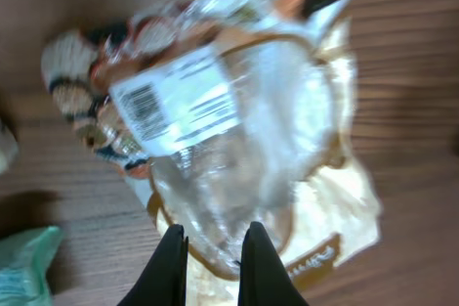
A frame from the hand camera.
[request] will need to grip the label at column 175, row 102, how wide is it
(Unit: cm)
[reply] Around 5.2 cm, I'd say.
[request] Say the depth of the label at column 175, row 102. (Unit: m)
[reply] The camera is 0.150 m from the label at column 175, row 102.
